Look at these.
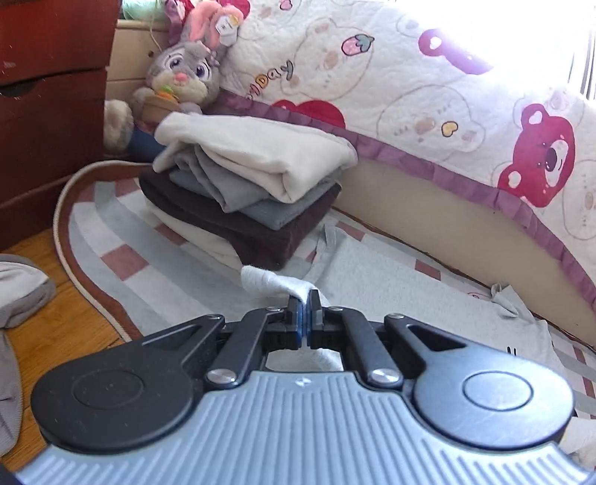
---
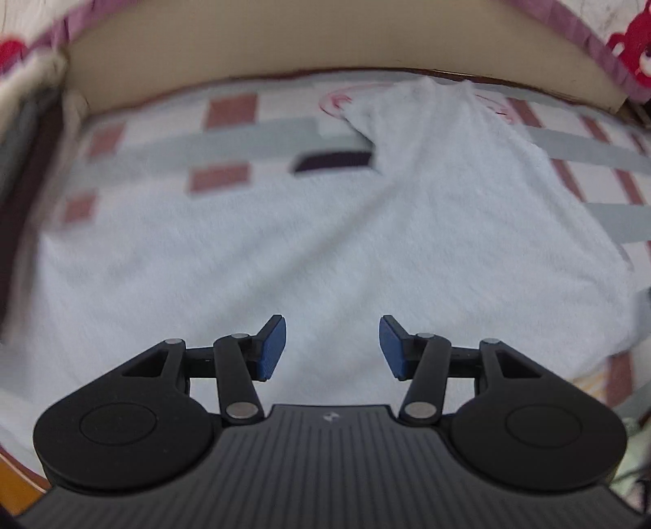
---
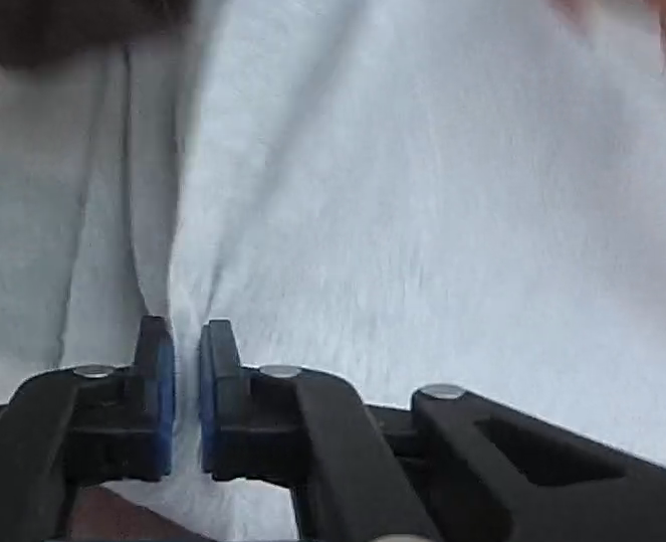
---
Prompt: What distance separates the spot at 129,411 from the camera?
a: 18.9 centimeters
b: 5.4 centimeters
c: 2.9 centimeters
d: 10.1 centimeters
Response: d

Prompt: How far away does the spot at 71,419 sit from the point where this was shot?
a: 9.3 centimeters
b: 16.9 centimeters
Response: a

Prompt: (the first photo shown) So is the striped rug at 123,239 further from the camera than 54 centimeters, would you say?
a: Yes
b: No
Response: b

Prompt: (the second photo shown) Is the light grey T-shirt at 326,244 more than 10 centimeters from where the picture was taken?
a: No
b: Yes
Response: b

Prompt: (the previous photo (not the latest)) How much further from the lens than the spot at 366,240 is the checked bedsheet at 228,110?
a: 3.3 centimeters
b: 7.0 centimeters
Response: b

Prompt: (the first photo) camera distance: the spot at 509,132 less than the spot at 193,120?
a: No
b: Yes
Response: a

